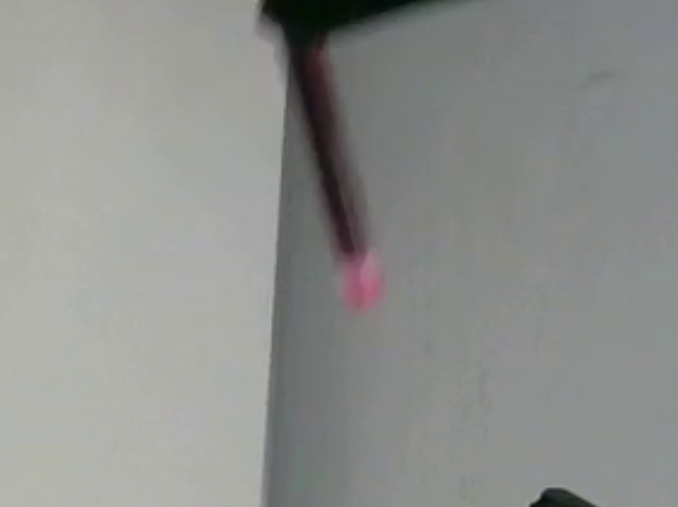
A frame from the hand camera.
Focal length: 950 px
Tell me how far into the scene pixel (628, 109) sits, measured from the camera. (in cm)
The camera is 66.9 centimeters from pixel (628, 109).

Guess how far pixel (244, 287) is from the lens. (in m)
About 0.587 meters.

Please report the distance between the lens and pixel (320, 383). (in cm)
Looks like 69.0 centimeters.

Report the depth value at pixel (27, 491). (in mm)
It's about 368 millimeters away.

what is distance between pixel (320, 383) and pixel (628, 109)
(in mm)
About 282 millimeters.

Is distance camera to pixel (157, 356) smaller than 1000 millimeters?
Yep

